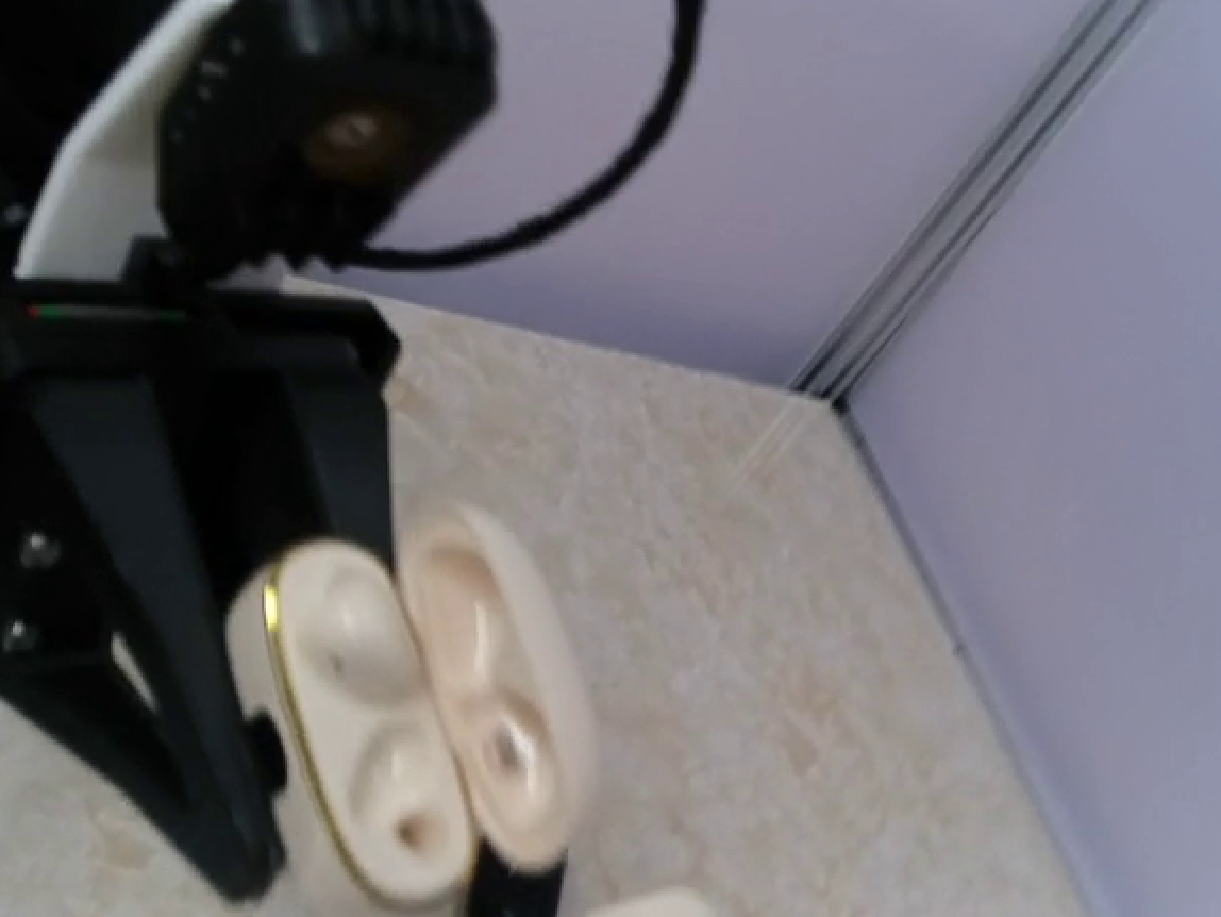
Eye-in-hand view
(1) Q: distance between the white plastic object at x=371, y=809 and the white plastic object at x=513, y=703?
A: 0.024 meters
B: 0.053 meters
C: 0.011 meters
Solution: A: 0.024 meters
